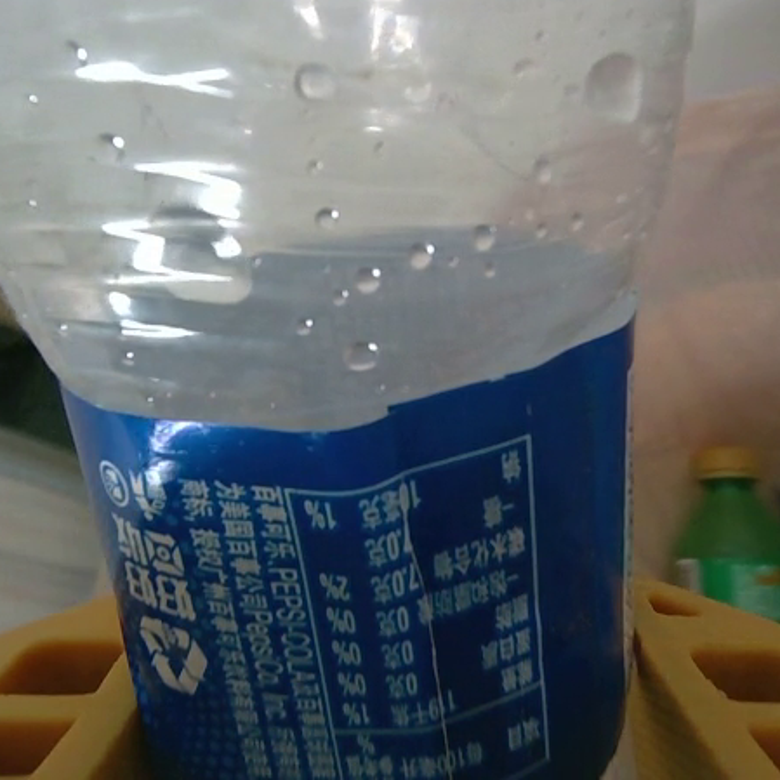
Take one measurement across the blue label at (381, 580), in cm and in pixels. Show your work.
True span ≈ 4.5 cm
Opposite edges: (122, 613), (624, 550)
Apparent span = sqrt((624 - 122)^2 + (613 - 550)^2) = 506 px
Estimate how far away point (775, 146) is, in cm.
22.7
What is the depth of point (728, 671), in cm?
6.9
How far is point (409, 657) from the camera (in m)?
0.054
